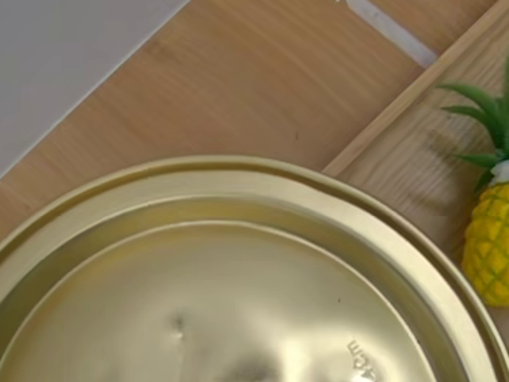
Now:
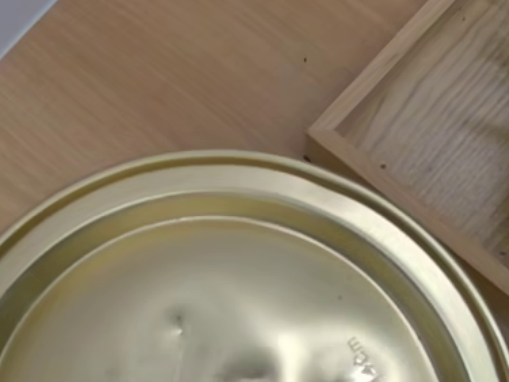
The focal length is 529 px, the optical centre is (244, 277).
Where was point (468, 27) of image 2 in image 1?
[416, 125]
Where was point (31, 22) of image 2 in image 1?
[89, 92]
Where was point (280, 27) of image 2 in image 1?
[279, 111]
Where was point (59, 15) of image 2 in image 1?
[110, 88]
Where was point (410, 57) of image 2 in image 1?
[372, 146]
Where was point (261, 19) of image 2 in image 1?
[265, 104]
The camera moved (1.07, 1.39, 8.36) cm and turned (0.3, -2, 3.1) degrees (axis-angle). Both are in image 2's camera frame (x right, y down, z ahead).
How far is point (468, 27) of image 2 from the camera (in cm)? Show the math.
Same point in image 1: (416, 125)
Lens distortion: small
With the camera's turn undone = (416, 125) rotated by (-0.3, 2, -3.1) degrees = (428, 117)
Disparity in y = 117 - 27 = 90 px
Pixels from centre = 117 - 277 = -160 px
Depth = (focal length · move down - pixels from centre · move ahead) / disparity = (529 · 1.39 - (-160) · 8.36) / 90 = (735.31 - (-1337.6)) / 90 = 2072.91 / 90 = 23.0 cm
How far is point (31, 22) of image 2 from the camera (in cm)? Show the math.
Same point in image 1: (89, 92)
Lens distortion: small
With the camera's turn undone = (89, 92) rotated by (-0.3, 2, -3.1) degrees = (100, 105)
Disparity in y = 105 - 22 = 83 px
Pixels from centre = 105 - 277 = -172 px
Depth = (focal length · move down - pixels from centre · move ahead) / disparity = (529 · 1.39 - (-172) · 8.36) / 83 = (735.31 - (-1437.92)) / 83 = 2173.23 / 83 = 26.2 cm
